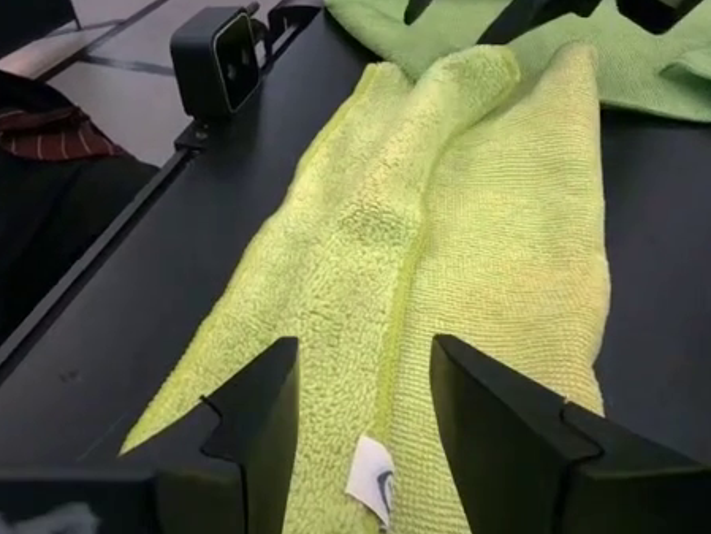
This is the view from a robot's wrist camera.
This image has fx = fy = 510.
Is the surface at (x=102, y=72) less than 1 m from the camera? no
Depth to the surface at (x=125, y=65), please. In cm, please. Close to 201.3 cm.
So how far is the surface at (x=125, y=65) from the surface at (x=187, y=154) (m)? Around 2.087 m.
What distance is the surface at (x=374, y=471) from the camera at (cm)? 14.3 cm from the camera.
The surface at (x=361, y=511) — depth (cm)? It's roughly 13.7 cm from the lens.
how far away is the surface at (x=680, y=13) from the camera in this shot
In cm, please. Its depth is about 26.0 cm.
